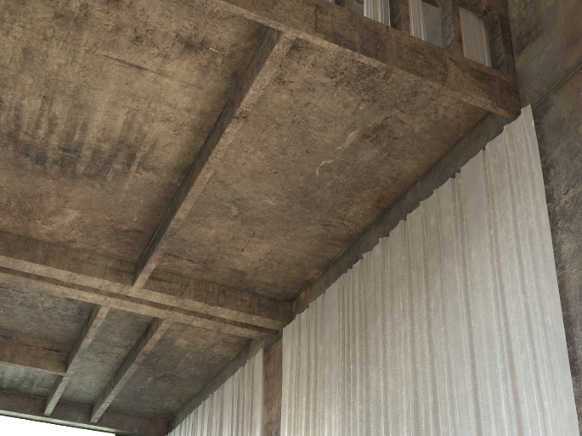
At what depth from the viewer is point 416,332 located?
1153 cm

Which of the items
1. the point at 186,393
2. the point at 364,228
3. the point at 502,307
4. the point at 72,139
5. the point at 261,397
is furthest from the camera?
the point at 186,393

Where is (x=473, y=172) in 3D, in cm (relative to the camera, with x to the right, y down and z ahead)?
(266, -63, 1140)

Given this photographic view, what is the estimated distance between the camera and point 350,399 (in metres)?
12.8

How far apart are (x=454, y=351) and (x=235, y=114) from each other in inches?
180

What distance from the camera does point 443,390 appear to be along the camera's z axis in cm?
1040

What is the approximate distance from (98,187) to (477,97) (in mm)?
6552

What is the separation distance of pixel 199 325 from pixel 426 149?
268 inches

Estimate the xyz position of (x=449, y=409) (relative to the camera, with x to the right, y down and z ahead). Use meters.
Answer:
(2.20, 2.61, 10.10)

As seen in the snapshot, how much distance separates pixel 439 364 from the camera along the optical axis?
34.9 ft

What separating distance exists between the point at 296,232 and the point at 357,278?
5.07 ft

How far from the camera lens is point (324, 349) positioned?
14.2 metres

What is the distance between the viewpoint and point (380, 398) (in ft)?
39.0

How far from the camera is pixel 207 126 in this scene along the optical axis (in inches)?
476

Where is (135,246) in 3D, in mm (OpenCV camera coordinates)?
(-3103, 555, 14937)

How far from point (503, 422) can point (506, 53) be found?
544 cm

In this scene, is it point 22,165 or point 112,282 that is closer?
point 22,165

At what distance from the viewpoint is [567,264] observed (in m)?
9.26

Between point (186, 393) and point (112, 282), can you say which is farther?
point (186, 393)

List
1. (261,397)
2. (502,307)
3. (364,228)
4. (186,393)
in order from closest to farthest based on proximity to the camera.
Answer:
(502,307)
(364,228)
(261,397)
(186,393)

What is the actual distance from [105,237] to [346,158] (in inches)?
202

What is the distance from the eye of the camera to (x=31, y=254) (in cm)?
1457
